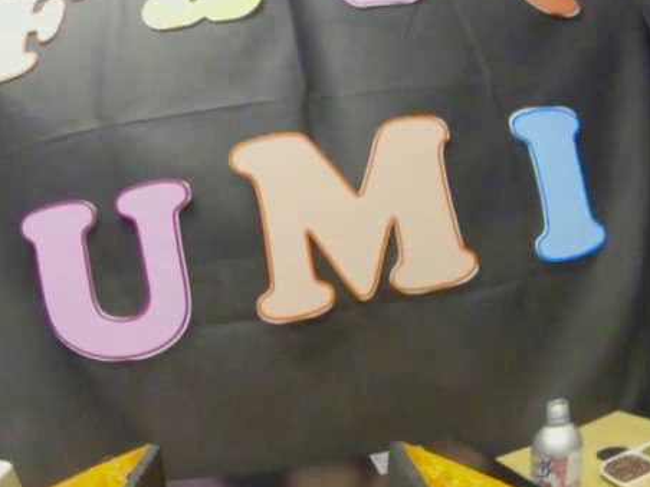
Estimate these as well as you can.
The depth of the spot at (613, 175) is 79 cm.
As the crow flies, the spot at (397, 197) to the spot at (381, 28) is 37 cm.
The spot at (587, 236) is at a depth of 77 cm.
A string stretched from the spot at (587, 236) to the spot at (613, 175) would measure 16 cm.
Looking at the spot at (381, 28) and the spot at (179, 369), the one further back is the spot at (381, 28).
